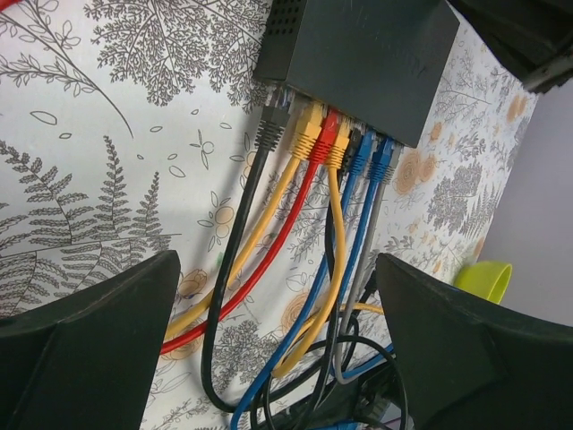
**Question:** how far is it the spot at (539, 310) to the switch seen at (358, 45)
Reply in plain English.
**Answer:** Roughly 64.4 centimeters.

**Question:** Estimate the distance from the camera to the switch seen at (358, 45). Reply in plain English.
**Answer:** 19.6 centimeters.

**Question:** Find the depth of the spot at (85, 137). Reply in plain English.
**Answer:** The spot at (85, 137) sits about 14.2 centimeters away.

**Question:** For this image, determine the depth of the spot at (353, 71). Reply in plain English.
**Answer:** I'd estimate 20.0 centimeters.

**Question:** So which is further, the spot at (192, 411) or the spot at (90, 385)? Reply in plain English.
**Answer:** the spot at (192, 411)

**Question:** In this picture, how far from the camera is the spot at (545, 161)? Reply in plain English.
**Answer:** It's roughly 59.6 centimeters from the lens.

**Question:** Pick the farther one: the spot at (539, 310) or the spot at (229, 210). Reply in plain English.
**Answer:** The more distant is the spot at (539, 310).

